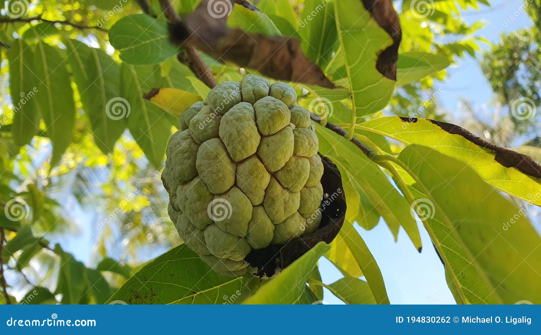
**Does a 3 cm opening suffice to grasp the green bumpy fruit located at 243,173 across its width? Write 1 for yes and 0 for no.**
0

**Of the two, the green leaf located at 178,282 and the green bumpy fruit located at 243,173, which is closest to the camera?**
the green bumpy fruit

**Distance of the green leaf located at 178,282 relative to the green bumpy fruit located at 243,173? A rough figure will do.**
7 cm

